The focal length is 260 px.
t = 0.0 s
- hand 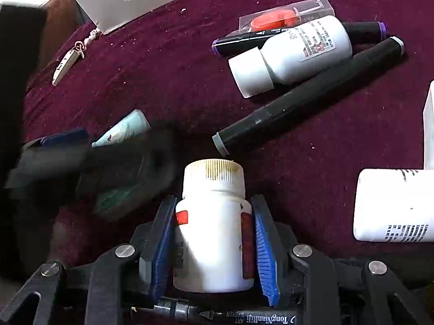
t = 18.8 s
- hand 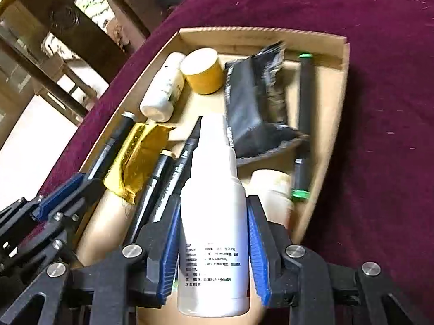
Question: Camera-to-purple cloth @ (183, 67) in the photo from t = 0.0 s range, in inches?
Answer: 9.0

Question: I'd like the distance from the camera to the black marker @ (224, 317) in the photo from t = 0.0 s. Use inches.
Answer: 3.3

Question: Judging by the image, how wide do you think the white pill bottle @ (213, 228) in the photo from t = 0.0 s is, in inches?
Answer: 1.2

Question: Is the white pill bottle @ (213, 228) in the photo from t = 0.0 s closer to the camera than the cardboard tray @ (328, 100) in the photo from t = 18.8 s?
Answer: Yes.

